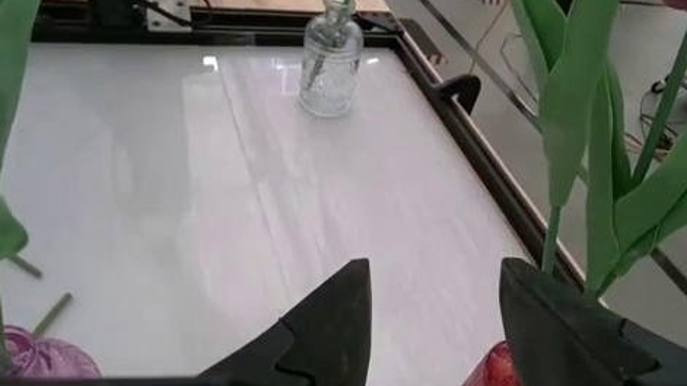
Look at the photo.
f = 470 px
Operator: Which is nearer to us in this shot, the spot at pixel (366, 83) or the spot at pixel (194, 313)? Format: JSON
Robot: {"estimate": "spot at pixel (194, 313)"}
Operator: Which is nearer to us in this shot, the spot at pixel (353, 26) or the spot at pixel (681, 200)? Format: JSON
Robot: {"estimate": "spot at pixel (681, 200)"}
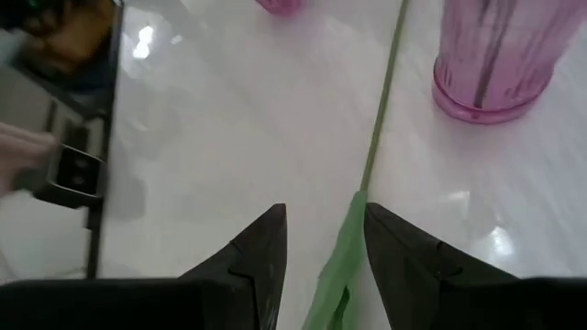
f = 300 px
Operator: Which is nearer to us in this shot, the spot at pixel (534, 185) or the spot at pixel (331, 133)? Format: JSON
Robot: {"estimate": "spot at pixel (534, 185)"}
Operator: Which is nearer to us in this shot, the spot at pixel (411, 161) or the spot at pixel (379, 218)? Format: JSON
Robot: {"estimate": "spot at pixel (379, 218)"}
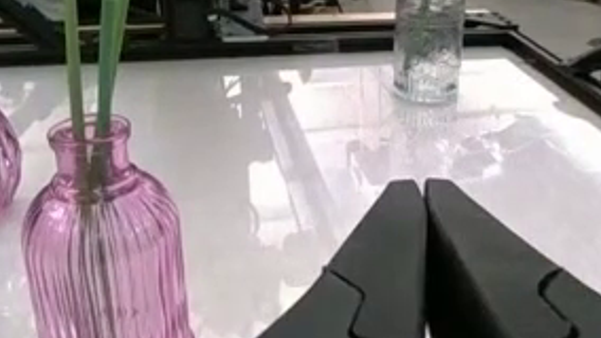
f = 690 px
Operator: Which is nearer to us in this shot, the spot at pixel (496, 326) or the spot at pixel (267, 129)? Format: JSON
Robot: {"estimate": "spot at pixel (496, 326)"}
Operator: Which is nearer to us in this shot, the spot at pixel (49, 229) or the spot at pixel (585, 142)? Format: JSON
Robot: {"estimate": "spot at pixel (49, 229)"}
